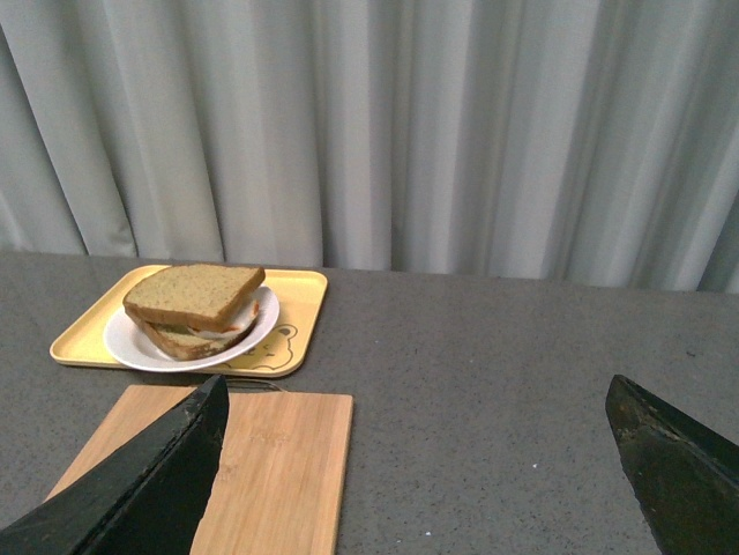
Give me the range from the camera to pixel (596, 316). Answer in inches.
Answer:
24.5
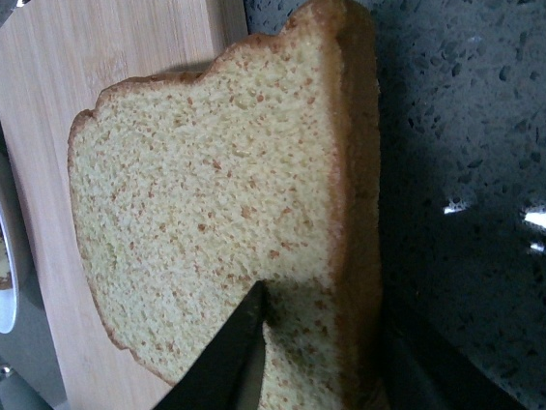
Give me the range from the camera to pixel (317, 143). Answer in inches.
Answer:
3.0
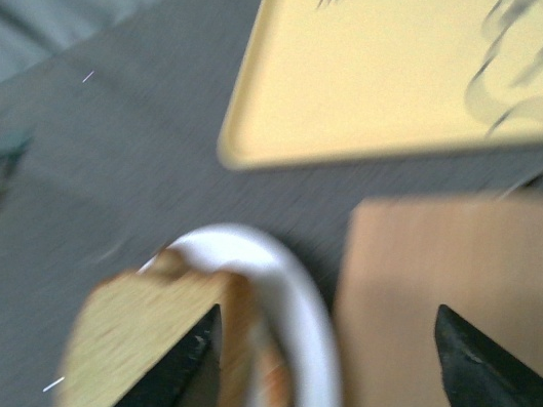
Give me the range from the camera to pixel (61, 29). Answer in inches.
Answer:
25.6
